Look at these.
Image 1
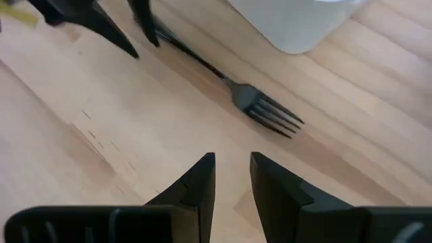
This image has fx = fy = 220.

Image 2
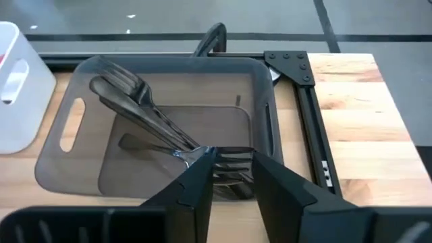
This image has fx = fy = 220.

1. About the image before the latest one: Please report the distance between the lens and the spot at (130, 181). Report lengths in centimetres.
about 20.0 cm
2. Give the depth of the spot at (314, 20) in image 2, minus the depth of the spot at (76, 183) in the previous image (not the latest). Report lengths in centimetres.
140.5 cm
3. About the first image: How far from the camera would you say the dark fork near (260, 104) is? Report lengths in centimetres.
about 19.9 cm
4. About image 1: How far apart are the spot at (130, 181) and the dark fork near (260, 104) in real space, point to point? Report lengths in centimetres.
about 13.8 cm
